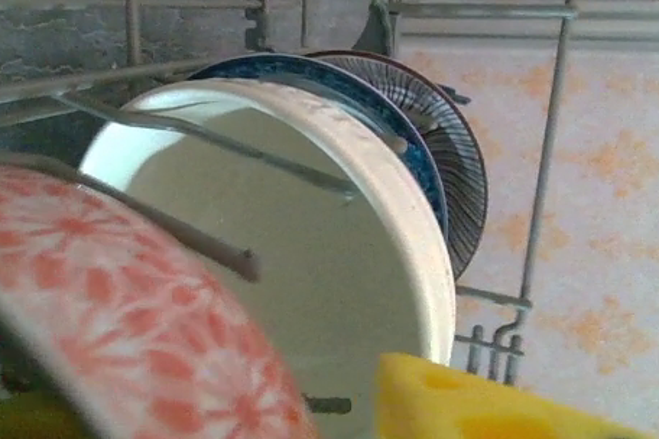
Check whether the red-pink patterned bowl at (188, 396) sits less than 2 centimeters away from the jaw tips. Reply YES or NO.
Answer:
NO
